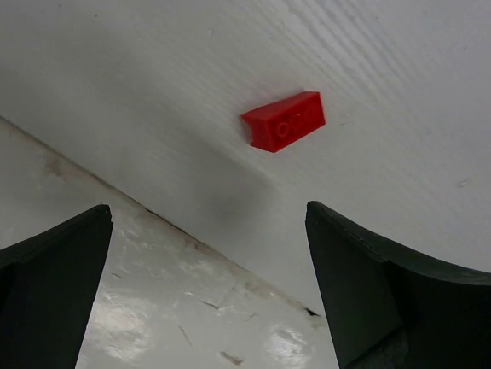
* **the small red studded plastic brick at <280, 123> left-right relation to gripper:** right
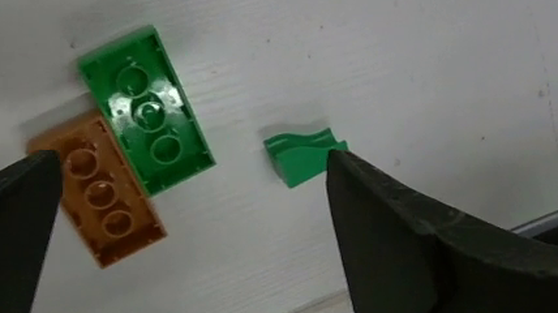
* **the orange-brown brick at <106, 205> left-right relation to gripper:** left
